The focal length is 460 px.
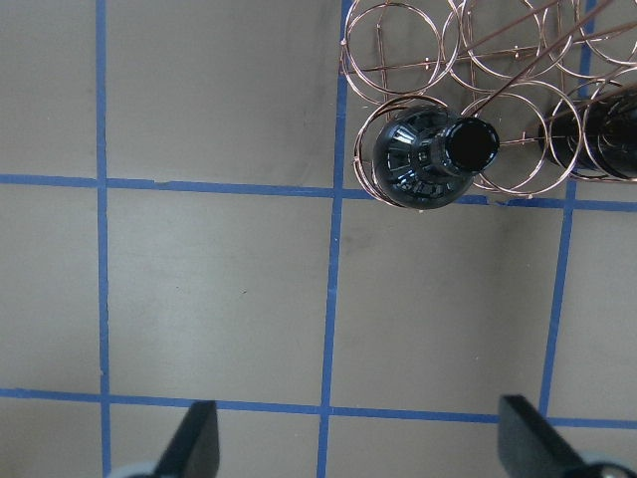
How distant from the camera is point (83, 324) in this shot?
497 mm

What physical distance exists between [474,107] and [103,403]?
0.507 metres

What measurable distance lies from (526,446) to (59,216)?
19.42 inches

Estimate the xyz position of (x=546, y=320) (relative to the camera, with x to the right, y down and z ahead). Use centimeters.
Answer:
(23.6, 8.9, 48.7)

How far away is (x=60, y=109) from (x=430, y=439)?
52.5cm

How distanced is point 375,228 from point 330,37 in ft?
0.638

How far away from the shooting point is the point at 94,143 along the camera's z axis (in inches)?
18.50

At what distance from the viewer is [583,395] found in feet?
1.632

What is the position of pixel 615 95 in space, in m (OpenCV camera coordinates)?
(0.218, -0.106, 0.343)

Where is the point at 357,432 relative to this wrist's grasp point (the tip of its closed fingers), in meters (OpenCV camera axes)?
(0.026, 0.157, 0.349)

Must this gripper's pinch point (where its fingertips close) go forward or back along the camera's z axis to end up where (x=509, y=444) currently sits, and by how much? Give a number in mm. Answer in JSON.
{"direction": "back", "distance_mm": 23}

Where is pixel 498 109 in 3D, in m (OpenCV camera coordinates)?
(0.173, -0.126, 0.457)

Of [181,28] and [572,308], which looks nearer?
[181,28]

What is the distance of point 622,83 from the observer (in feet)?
1.483

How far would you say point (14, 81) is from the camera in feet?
1.517

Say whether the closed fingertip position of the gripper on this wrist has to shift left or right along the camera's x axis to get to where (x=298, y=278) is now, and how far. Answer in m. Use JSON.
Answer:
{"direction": "left", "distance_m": 0.039}

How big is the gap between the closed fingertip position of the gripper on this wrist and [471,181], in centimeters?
19.6

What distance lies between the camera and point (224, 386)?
19.84 inches

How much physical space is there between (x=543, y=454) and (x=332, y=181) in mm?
375

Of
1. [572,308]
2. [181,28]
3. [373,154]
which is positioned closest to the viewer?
[373,154]

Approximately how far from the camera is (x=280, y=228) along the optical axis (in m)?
0.478

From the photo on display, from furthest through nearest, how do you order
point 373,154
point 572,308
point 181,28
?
point 572,308 → point 181,28 → point 373,154

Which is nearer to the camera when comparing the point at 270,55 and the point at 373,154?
the point at 373,154

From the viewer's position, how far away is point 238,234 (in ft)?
1.575

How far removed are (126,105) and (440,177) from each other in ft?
1.116

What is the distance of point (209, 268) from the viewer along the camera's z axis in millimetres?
486
